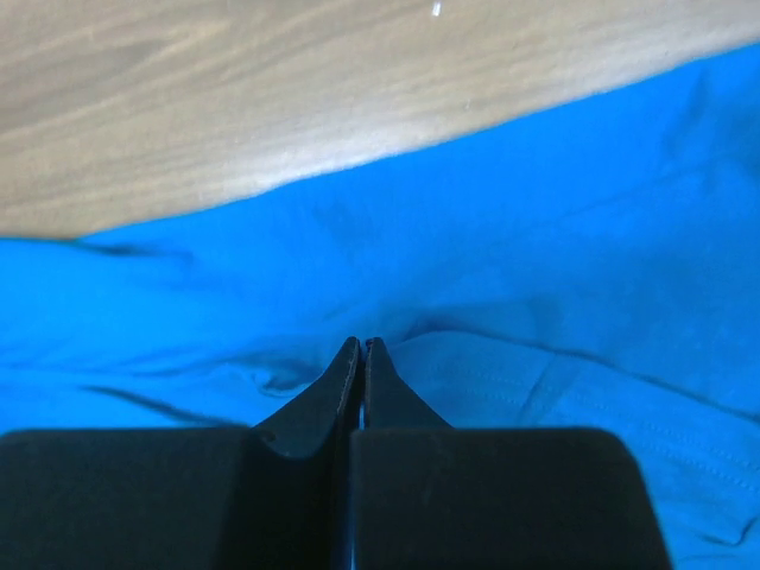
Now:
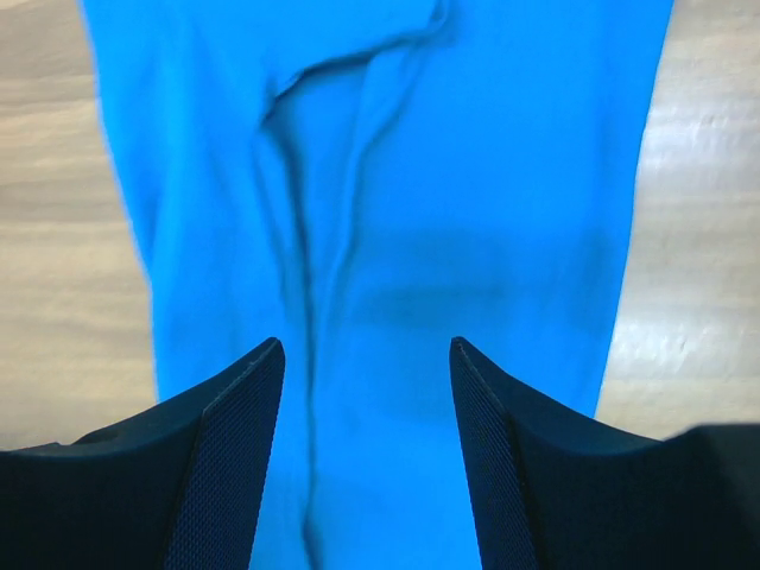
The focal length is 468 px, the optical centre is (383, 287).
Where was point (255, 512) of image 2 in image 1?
on the gripper
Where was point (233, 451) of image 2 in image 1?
on the gripper
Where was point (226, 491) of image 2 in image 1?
on the gripper
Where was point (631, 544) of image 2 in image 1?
on the gripper
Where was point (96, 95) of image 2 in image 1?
out of view
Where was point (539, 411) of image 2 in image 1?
on the gripper
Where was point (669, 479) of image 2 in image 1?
on the gripper
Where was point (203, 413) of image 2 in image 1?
on the gripper
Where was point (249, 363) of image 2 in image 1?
on the gripper
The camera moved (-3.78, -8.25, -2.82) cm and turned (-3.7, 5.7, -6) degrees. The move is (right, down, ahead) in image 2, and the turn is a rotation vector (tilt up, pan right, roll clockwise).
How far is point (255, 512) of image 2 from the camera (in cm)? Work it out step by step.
Same point in image 1: it moves with the camera, so can't triangulate
Depth ≈ 11.7 cm
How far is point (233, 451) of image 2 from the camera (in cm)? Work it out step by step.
Same point in image 1: it moves with the camera, so can't triangulate
Depth ≈ 10.0 cm
